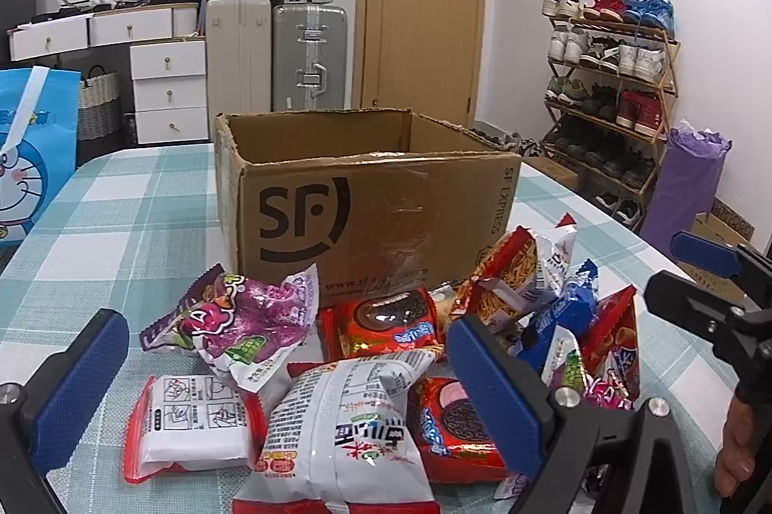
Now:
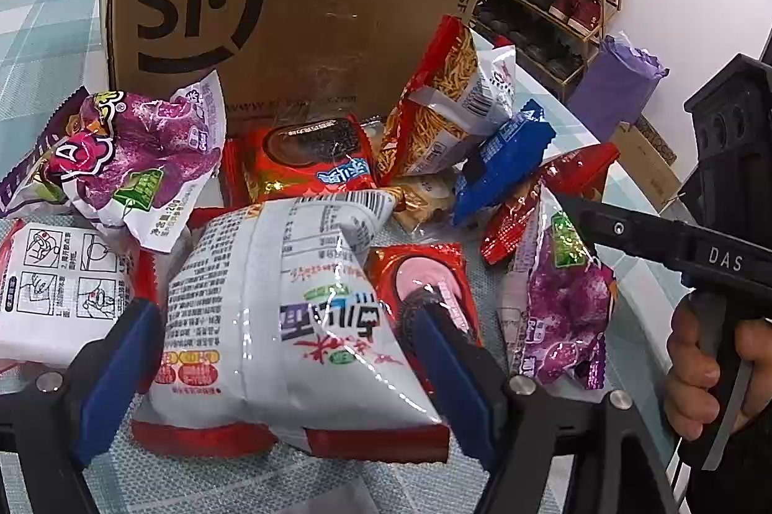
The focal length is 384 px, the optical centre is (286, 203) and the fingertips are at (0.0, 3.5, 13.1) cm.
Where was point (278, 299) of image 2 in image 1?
[336, 421]
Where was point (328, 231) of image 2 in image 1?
[372, 381]
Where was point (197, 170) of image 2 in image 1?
[292, 339]
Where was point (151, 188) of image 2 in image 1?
[253, 349]
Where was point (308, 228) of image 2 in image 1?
[360, 379]
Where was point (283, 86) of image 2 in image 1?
[369, 267]
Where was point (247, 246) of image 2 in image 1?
[323, 389]
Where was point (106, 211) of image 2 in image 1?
[219, 360]
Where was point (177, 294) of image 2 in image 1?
[275, 418]
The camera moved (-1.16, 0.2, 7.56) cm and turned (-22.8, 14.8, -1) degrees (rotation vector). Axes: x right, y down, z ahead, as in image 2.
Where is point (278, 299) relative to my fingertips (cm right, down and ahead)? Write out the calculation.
Same point in image 1: (336, 421)
Lens distortion: too large to triangulate
Depth ≈ 10.5 cm
Right of the camera = (x - centre x) × depth / focal length = (278 - 286) × 10.5 / 384 = -0.2 cm
Down from the camera = (y - centre y) × depth / focal length = (299 - 203) × 10.5 / 384 = 2.6 cm
From the fingertips = (right, down, depth) - fingertips = (-0.2, 2.6, 10.5) - (0.0, 3.5, 13.1) = (-0.2, -0.9, -2.6) cm
Is that point where the fingertips would close? maybe
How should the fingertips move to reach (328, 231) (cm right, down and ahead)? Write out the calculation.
Same point in image 1: (372, 381)
Lens distortion: too large to triangulate
Depth ≈ 11.9 cm
Right of the camera = (x - centre x) × depth / focal length = (328 - 286) × 11.9 / 384 = 1.3 cm
Down from the camera = (y - centre y) × depth / focal length = (231 - 203) × 11.9 / 384 = 0.9 cm
From the fingertips = (right, down, depth) - fingertips = (1.3, 0.9, 11.9) - (0.0, 3.5, 13.1) = (1.3, -2.6, -1.2) cm
Is that point where the fingertips would close? no
